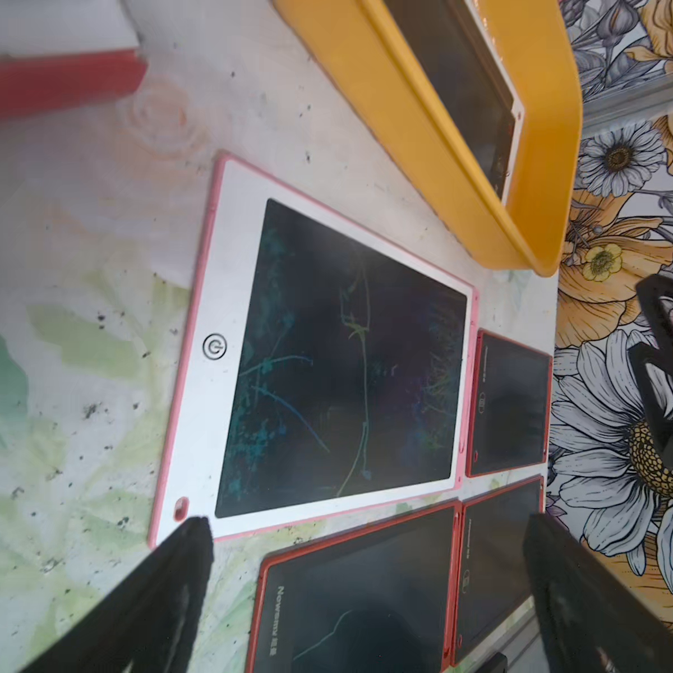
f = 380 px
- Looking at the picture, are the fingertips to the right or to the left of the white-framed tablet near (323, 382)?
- right
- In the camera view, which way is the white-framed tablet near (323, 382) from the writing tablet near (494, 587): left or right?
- left
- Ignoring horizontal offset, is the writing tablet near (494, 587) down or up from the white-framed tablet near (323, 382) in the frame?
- down
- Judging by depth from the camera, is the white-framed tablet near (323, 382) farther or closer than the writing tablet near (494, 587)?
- closer
